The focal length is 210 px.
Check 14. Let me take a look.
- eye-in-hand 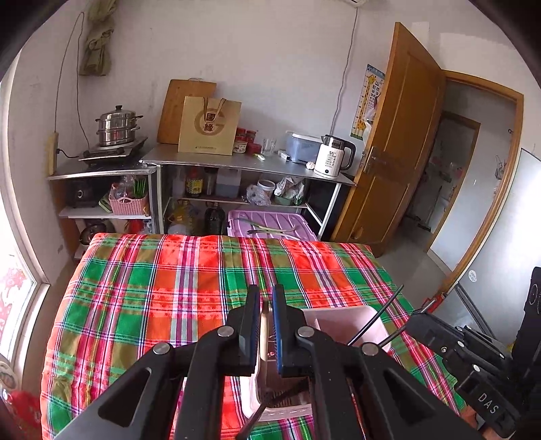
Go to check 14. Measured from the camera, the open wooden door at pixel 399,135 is 42.0 inches away.
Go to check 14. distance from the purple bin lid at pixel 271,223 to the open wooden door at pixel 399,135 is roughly 42.5 inches
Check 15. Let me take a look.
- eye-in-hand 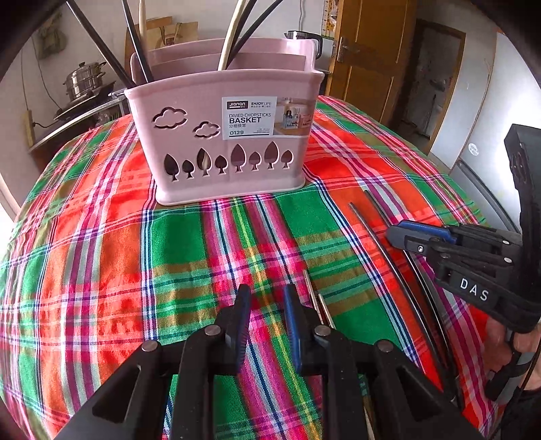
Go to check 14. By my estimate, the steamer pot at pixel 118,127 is 30.3 inches from the camera.
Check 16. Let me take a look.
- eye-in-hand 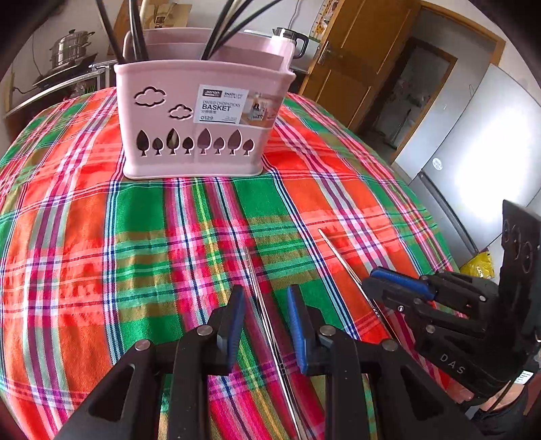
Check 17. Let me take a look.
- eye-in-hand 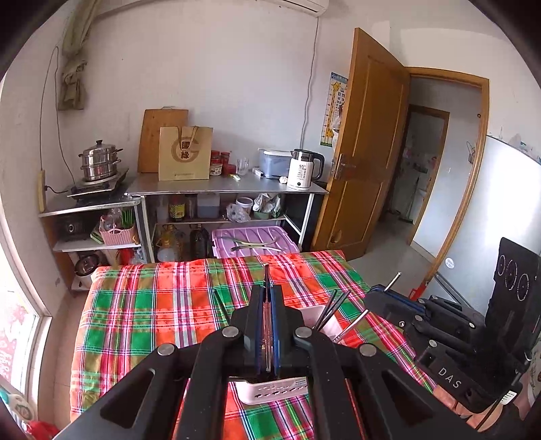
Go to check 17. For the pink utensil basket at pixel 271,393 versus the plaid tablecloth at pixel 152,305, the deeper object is the plaid tablecloth.
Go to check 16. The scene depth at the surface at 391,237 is 8.6 inches.
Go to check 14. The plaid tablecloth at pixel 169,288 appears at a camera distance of 13.4 inches.
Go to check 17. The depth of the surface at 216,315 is 16.3 inches.
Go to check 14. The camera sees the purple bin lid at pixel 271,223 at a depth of 52.5 inches.
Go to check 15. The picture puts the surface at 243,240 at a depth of 5.9 inches.
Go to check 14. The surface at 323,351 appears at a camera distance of 2.6 inches.
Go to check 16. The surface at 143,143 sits 5.6 inches from the camera.
